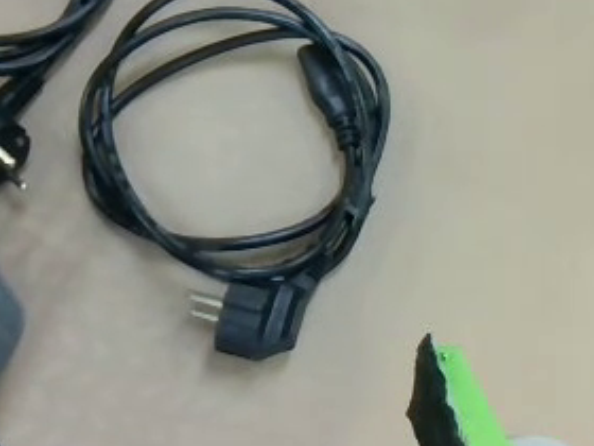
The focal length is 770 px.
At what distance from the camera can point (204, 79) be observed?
1.314 ft

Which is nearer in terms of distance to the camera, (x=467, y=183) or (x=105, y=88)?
(x=105, y=88)

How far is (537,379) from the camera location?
0.382m

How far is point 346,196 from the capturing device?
376 mm

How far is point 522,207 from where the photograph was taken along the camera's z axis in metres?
0.407

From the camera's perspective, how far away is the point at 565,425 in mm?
378

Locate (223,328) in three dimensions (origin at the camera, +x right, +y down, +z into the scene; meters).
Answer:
(-0.032, 0.047, 0.337)

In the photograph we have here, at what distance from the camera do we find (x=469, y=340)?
15.07 inches

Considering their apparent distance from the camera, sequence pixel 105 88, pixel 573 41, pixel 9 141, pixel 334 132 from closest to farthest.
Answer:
1. pixel 9 141
2. pixel 105 88
3. pixel 334 132
4. pixel 573 41

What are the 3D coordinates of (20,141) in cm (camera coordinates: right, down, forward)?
(-13.4, -3.9, 35.5)

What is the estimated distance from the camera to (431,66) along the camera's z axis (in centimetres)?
42.2

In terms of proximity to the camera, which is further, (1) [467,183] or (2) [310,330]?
(1) [467,183]

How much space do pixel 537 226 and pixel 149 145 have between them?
0.692ft

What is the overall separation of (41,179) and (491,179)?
0.776ft

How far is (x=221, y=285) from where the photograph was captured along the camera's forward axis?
1.222 ft

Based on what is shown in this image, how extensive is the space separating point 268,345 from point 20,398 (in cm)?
12.2

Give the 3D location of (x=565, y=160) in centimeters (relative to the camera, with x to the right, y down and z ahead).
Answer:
(15.3, -3.4, 41.9)

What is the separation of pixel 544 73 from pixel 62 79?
0.273 meters

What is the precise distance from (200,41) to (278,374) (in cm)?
18.1

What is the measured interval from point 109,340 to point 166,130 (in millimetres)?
111

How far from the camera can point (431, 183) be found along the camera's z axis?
0.403 metres

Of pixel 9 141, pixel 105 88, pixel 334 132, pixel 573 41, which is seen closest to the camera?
pixel 9 141

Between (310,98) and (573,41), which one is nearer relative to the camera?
(310,98)
